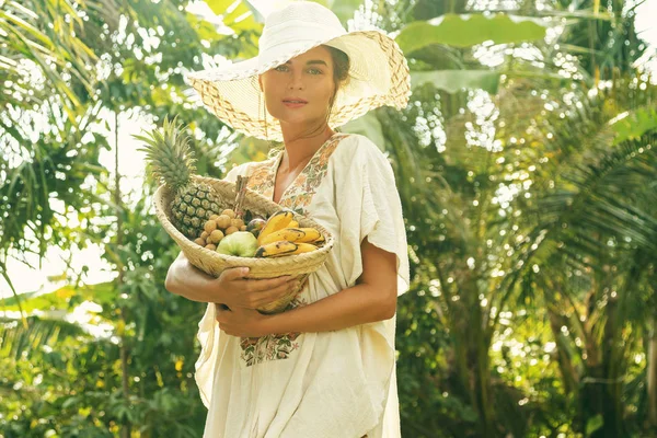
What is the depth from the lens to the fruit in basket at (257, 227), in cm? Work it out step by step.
Edges: (263, 218), (253, 234)
Real size across the view ≈ 4.6 cm
Size in the image = sqrt((263 - 253)^2 + (234 - 218)^2) = 19 px
Focal length ≈ 950 px
Depth = focal length * real size / size in the image = 950 * 4.6 / 19 = 230.0 cm
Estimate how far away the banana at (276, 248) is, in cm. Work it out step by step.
Edges: (255, 252), (297, 246)
Real size across the view ≈ 9.6 cm
Size in the image = sqrt((297 - 255)^2 + (252 - 246)^2) = 42 px
Depth = focal length * real size / size in the image = 950 * 9.6 / 42 = 217.1 cm
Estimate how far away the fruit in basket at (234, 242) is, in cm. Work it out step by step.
Edges: (218, 242), (257, 248)
Real size across the view ≈ 9.1 cm
Size in the image = sqrt((257 - 218)^2 + (248 - 242)^2) = 39 px
Depth = focal length * real size / size in the image = 950 * 9.1 / 39 = 221.7 cm
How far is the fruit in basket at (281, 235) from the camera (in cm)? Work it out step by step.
Edges: (257, 240), (304, 235)
Real size across the view ≈ 10.7 cm
Size in the image = sqrt((304 - 257)^2 + (240 - 235)^2) = 47 px
Depth = focal length * real size / size in the image = 950 * 10.7 / 47 = 216.3 cm
